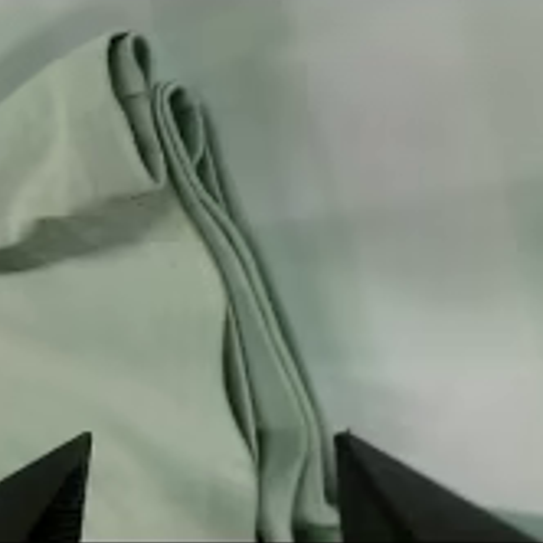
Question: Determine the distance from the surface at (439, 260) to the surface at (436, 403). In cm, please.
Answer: ~4.1 cm.

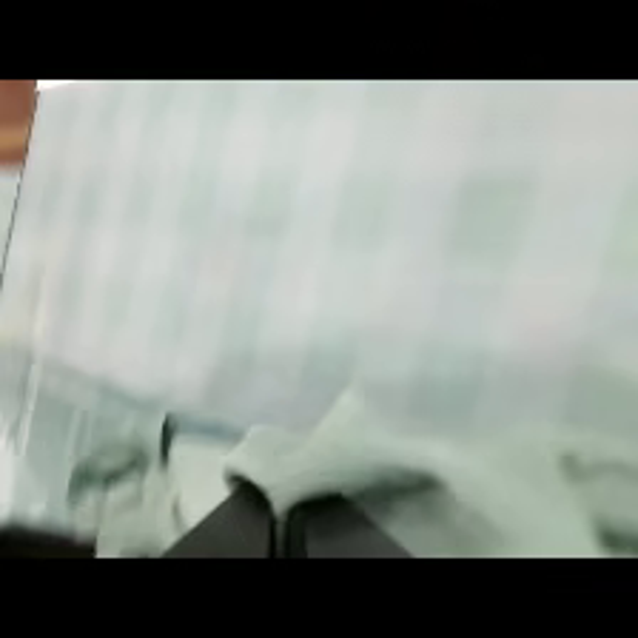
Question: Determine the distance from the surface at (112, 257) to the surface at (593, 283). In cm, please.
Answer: ~39.2 cm.

